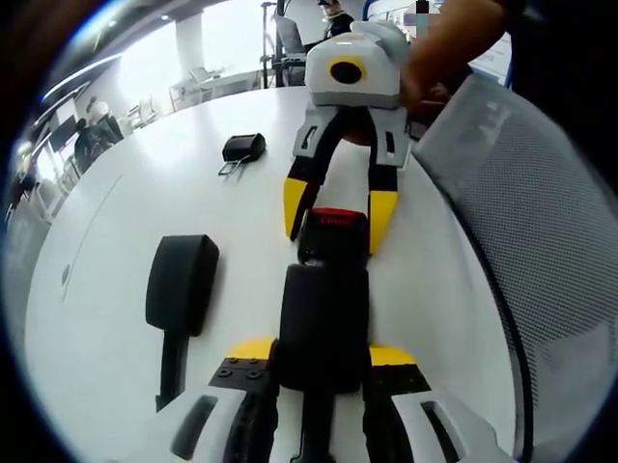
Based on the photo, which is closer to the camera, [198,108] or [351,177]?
[351,177]

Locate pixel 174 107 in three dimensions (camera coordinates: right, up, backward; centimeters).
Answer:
(-275.1, 265.9, -247.2)

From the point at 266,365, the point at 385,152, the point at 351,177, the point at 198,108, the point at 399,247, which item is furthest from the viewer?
the point at 198,108

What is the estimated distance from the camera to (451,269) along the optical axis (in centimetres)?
15.3

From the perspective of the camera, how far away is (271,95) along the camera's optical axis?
439 millimetres

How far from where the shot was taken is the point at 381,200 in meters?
0.142

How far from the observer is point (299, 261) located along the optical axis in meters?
0.150

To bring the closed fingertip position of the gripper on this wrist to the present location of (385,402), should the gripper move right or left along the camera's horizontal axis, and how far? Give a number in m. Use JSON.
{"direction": "right", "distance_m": 0.019}

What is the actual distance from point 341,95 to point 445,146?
0.576 feet

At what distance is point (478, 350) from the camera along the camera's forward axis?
4.37 inches

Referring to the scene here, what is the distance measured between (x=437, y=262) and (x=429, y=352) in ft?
0.255

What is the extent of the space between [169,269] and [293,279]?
9.0 centimetres

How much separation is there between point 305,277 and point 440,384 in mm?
123

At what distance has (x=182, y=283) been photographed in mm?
113

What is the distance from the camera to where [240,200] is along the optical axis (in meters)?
0.192

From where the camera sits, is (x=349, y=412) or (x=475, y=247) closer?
(x=349, y=412)

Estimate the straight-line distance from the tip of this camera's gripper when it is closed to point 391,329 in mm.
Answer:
48

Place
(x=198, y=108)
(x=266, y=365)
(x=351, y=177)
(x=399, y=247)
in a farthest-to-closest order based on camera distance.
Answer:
(x=198, y=108) → (x=351, y=177) → (x=399, y=247) → (x=266, y=365)

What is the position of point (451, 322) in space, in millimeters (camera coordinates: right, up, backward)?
(102, -58, -127)

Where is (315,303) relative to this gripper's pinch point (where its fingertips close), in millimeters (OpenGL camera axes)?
(-5, 28, 6)

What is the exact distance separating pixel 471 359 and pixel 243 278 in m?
0.190

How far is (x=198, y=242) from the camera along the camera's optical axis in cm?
12.9

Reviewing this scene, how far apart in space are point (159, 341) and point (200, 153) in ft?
0.881

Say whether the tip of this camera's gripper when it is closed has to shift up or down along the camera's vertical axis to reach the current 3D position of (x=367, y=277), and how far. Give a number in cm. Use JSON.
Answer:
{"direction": "up", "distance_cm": 4.0}

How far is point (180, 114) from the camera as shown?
43.6 centimetres

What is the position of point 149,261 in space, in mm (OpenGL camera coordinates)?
(-165, -14, -149)

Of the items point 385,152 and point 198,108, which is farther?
point 198,108
